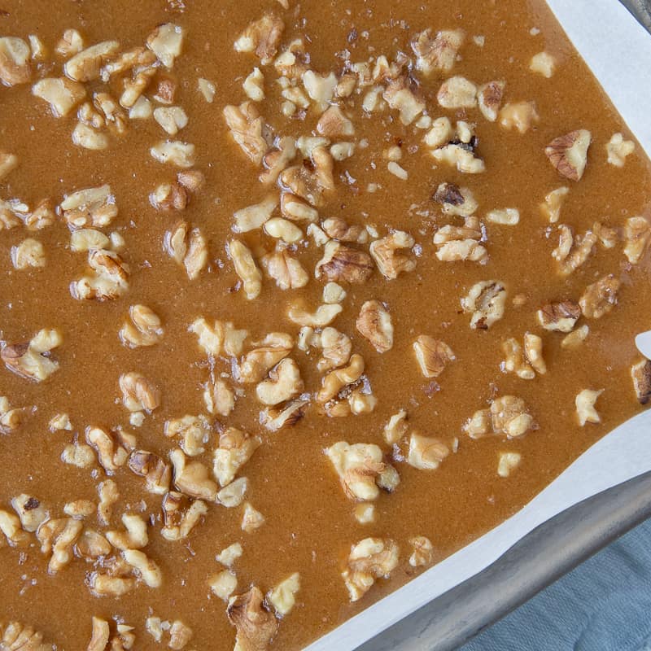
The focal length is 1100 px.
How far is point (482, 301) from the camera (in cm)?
27.2
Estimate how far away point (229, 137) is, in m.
0.27
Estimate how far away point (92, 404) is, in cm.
26.9
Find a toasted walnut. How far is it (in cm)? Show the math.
Pixel: (361, 470)
Opposite edges: (328, 447), (393, 490)
Size in pixels = sqrt((393 - 328)^2 + (490 - 447)^2) = 78 px
True size: about 1.9 cm
Depth = focal length * true size / size in pixels = 1100 * 1.9 / 78 = 26.8 cm
